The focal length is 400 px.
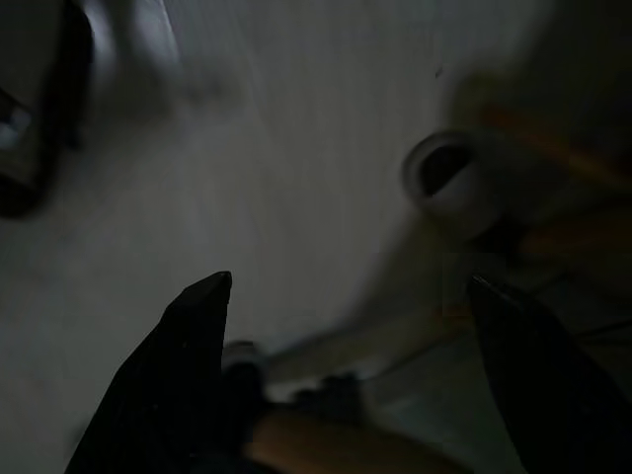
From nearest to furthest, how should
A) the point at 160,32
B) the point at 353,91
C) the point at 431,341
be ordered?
1. the point at 160,32
2. the point at 353,91
3. the point at 431,341

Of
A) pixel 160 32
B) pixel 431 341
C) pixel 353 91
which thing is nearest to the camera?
pixel 160 32

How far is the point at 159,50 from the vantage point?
35.9 cm

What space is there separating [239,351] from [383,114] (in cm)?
36.0

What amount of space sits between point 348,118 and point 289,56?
94mm

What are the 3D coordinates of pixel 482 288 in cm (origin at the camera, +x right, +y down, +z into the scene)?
(4.1, 1.4, 9.9)

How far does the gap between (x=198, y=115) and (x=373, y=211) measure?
252 mm

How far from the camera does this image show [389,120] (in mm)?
470

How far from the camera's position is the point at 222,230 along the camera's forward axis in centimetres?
45.9

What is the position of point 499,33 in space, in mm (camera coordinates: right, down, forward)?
(210, -228, 458)

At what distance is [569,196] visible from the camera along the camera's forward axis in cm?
83.0

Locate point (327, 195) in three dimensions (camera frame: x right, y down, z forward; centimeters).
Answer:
(1.4, -4.5, 48.9)

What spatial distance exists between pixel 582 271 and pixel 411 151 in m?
0.565

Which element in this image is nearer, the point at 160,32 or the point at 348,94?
the point at 160,32

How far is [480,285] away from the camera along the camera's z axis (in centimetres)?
10.1

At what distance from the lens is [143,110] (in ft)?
1.243

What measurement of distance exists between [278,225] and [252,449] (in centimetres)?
26.0

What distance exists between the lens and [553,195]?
79.6 cm

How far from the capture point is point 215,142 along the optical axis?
41.2 cm

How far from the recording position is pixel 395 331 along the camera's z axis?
0.751 meters

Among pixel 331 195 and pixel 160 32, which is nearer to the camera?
pixel 160 32

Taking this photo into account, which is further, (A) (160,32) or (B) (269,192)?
(B) (269,192)

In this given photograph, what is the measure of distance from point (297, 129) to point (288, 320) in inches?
10.53
